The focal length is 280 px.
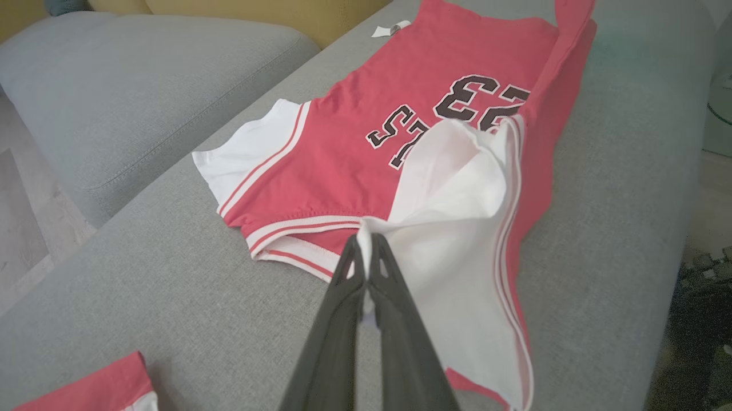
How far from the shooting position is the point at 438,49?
1.125ft

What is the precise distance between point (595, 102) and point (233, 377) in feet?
1.286

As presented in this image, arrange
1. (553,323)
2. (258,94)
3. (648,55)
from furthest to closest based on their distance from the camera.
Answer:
1. (258,94)
2. (648,55)
3. (553,323)

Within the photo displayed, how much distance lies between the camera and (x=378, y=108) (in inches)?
11.62

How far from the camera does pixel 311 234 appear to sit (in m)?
0.218

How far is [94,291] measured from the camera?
247 mm

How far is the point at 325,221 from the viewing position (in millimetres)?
220

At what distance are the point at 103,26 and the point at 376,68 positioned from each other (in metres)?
1.298

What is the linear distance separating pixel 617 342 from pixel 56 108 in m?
0.990

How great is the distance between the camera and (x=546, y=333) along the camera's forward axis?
173 millimetres

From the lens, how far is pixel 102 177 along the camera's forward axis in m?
0.425

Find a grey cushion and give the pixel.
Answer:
[114, 91]

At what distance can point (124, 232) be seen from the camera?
11.38 inches

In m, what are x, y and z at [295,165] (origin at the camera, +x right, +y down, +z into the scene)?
(-0.067, -0.050, 0.264)

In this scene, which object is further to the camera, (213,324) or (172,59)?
(172,59)

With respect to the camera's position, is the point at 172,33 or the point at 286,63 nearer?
the point at 286,63

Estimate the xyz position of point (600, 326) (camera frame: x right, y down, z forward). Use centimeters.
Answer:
(15.1, 7.0, 17.5)

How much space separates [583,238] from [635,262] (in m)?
0.039
